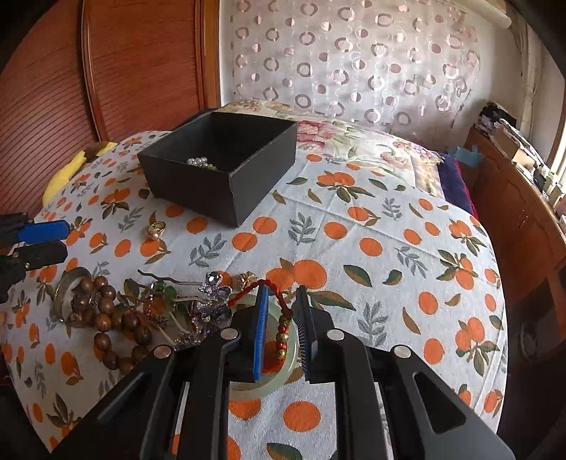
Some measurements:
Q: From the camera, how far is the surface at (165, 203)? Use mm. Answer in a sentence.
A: The depth of the surface at (165, 203) is 209 millimeters.
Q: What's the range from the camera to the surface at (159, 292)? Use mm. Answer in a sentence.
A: The surface at (159, 292) is at a depth of 143 millimeters.
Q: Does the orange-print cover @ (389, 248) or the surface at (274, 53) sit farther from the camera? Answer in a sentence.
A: Out of the orange-print cover @ (389, 248) and the surface at (274, 53), the one further from the camera is the surface at (274, 53).
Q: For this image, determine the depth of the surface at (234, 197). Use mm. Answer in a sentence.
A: As far as I can tell, the surface at (234, 197) is 161 millimeters from the camera.
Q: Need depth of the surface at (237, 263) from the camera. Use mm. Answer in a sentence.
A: As far as I can tell, the surface at (237, 263) is 165 millimeters from the camera.
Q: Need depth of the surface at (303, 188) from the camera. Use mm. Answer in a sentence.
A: The depth of the surface at (303, 188) is 230 millimeters.
